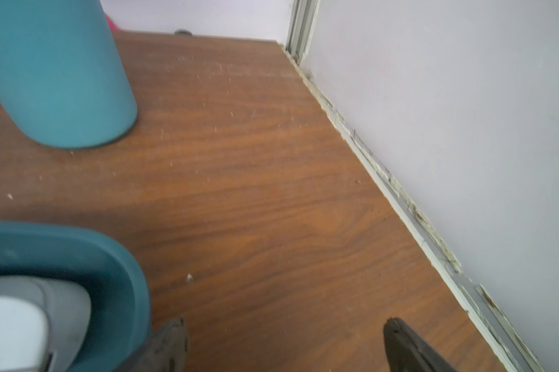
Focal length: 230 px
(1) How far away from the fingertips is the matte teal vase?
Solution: approximately 22.7 centimeters
